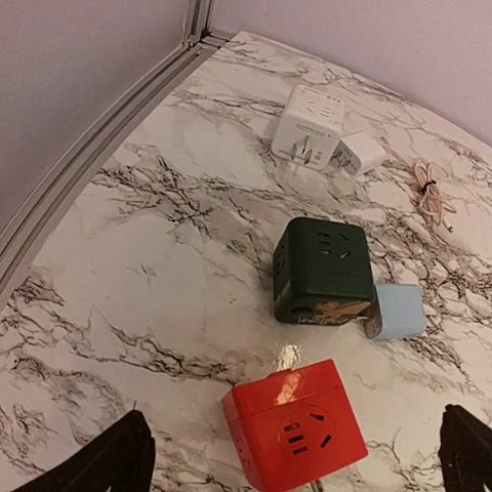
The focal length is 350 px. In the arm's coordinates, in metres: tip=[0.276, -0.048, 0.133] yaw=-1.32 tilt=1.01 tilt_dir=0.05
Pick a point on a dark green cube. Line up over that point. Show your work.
Dark green cube: pixel (322, 270)
Spot straight below the gripper: (251, 436)
Offset right in the image: about 0.040 m
Offset up in the image: about 0.098 m
Image right, in the arm's axes = (cos(yaw), sin(yaw)) = (cos(-1.32), sin(-1.32)) = (0.248, -0.969)
Image up, in the arm's axes = (-sin(yaw), cos(yaw)) = (0.969, 0.248)
Move = offset right * image right + offset up * image up = 0.040 * (0.248, -0.969) + 0.098 * (0.969, 0.248) = (0.105, -0.014) m
Target = tip + move = (0.276, -0.048) + (0.105, -0.014) = (0.381, -0.062) m
Distance to move = sqrt(0.105^2 + (-0.014)^2) = 0.106 m
Already lined up (within 0.02 m)? 0.106 >= 0.02, so no
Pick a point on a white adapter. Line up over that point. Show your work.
White adapter: pixel (308, 125)
Spot straight below the gripper: (251, 436)
Offset right in the image: about 0.037 m
Offset up in the image: about 0.245 m
Image right, in the arm's axes = (cos(yaw), sin(yaw)) = (cos(-1.32), sin(-1.32)) = (0.248, -0.969)
Image up, in the arm's axes = (-sin(yaw), cos(yaw)) = (0.969, 0.248)
Move = offset right * image right + offset up * image up = 0.037 * (0.248, -0.969) + 0.245 * (0.969, 0.248) = (0.247, 0.025) m
Target = tip + move = (0.276, -0.048) + (0.247, 0.025) = (0.523, -0.023) m
Distance to move = sqrt(0.247^2 + 0.025^2) = 0.248 m
Already lined up (within 0.02 m)? 0.248 >= 0.02, so no
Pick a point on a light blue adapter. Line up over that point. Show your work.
Light blue adapter: pixel (399, 312)
Spot straight below the gripper: (251, 436)
Offset right in the image: about 0.114 m
Offset up in the image: about 0.089 m
Image right, in the arm's axes = (cos(yaw), sin(yaw)) = (cos(-1.32), sin(-1.32)) = (0.248, -0.969)
Image up, in the arm's axes = (-sin(yaw), cos(yaw)) = (0.969, 0.248)
Move = offset right * image right + offset up * image up = 0.114 * (0.248, -0.969) + 0.089 * (0.969, 0.248) = (0.115, -0.088) m
Target = tip + move = (0.276, -0.048) + (0.115, -0.088) = (0.391, -0.136) m
Distance to move = sqrt(0.115^2 + (-0.088)^2) = 0.145 m
Already lined up (within 0.02 m)? 0.145 >= 0.02, so no
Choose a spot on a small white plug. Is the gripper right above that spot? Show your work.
Small white plug: pixel (362, 152)
Spot straight below the gripper: (251, 436)
Offset right in the image: about 0.104 m
Offset up in the image: about 0.257 m
Image right, in the arm's axes = (cos(yaw), sin(yaw)) = (cos(-1.32), sin(-1.32)) = (0.248, -0.969)
Image up, in the arm's axes = (-sin(yaw), cos(yaw)) = (0.969, 0.248)
Move = offset right * image right + offset up * image up = 0.104 * (0.248, -0.969) + 0.257 * (0.969, 0.248) = (0.275, -0.037) m
Target = tip + move = (0.276, -0.048) + (0.275, -0.037) = (0.551, -0.085) m
Distance to move = sqrt(0.275^2 + (-0.037)^2) = 0.277 m
Lined up (within 0.02 m)? 0.277 >= 0.02, so no
